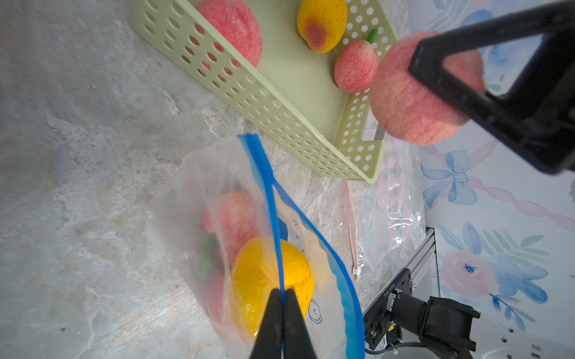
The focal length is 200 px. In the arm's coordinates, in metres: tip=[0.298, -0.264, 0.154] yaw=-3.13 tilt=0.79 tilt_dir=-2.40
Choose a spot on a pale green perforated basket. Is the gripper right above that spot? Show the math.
Pale green perforated basket: pixel (280, 102)
Where the gripper would land: (201, 238)
Error right in the image ≈ 0.042 m
Error up in the image ≈ 0.117 m
Image right, in the arm's axes = (cos(yaw), sin(yaw)) = (cos(-3.13), sin(-3.13)) = (-1.000, -0.012)
Image up, in the arm's axes = (-sin(yaw), cos(yaw)) = (0.012, -1.000)
Move = error right · image right + error up · image up = 0.042 · (-1.000, -0.012) + 0.117 · (0.012, -1.000) = (-0.041, -0.118) m
Target = tip + move = (0.298, -0.264) + (-0.041, -0.118) = (0.257, -0.382) m
Distance to move = √((-0.041)² + (-0.118)²) = 0.125 m
Lined up (within 0.02 m)? 0.125 ≥ 0.02, so no
